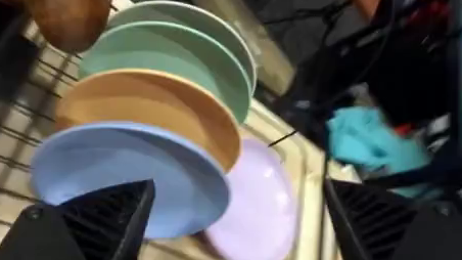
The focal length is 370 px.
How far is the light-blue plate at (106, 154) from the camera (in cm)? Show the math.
True span ≈ 15.9 cm
Opposite edges: (42, 144), (226, 208)
Span in pixels = sqrt((226 - 42)^2 + (208 - 144)^2) = 195 px
Depth = focal length * true span / span in pixels = 370 * 15.9 / 195 = 30.2 cm
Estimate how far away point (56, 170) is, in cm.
32.4
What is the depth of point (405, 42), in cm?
231.8
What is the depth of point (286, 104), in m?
2.194
